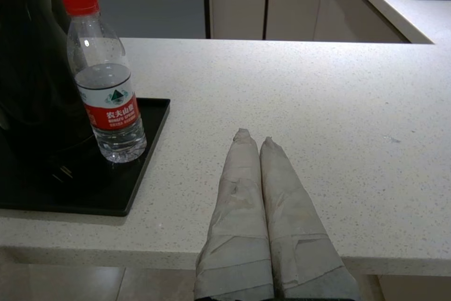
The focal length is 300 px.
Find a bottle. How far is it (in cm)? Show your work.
Pixel: (97, 60)
Endpoints: (76, 86), (130, 70)
Apparent size = sqrt((130 - 76)**2 + (86 - 70)**2) = 56 px
True size ~ 6.3 cm
Distance = focal length * true size / apparent size = 300 * 6.3 / 56 = 33.8 cm
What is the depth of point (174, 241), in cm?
34.4
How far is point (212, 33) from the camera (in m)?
1.784
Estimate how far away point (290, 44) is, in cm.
72.8
